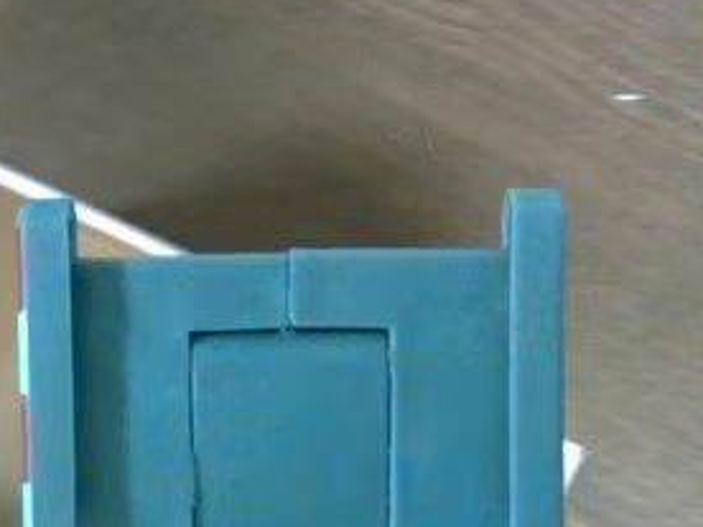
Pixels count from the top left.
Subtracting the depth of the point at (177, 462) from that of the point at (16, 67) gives 0.25 m.
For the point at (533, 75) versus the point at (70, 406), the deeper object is the point at (533, 75).
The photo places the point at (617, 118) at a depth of 0.31 m.
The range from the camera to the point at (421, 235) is 0.31 m.
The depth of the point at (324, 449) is 0.08 m.
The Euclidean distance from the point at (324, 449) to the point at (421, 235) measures 0.23 m.
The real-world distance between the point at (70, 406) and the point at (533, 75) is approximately 0.27 m.
